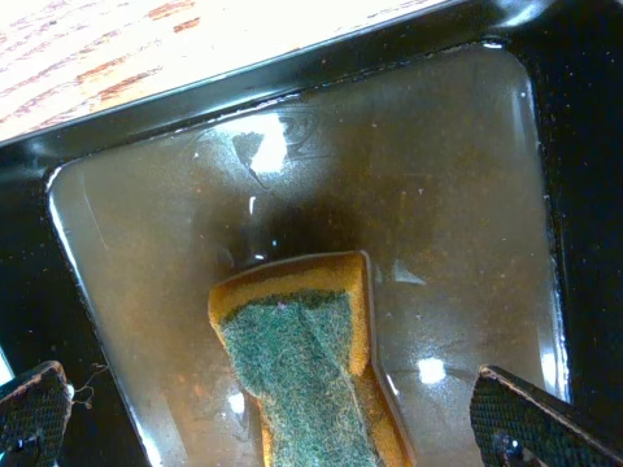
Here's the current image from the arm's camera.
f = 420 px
### Operator question: is the black tray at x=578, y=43 on the right of the gripper? (Y/N)
Y

### Along the tool's pointing axis, how far past the tip is the black tray?
Still 4.3 cm.

### How much reach is still needed along the approach axis to get level with the sponge?
Looks like 3.3 cm.

